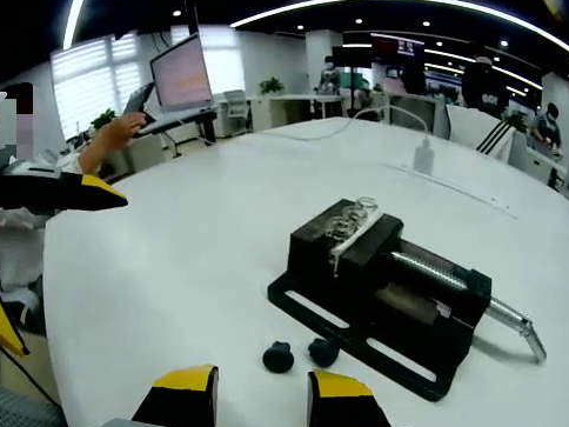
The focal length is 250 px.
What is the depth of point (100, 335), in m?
0.165
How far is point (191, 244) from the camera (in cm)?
25.8
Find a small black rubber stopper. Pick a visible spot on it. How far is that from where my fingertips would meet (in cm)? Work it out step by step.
Where the fingertips would meet: at (264, 364), depth ≈ 12.5 cm
Small black rubber stopper: at (278, 359), depth ≈ 13.4 cm
Forward = object depth - fingertip depth = 13.4 - 12.5 = 0.9 cm
Right of the fingertips ≈ 0.8 cm
Down from the fingertips ≈ 0.1 cm
Straight-line distance = √(forward² + right² + down²) = √(0.9² + 0.8² + 0.1²) = 1.2 cm
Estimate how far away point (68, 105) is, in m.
2.768
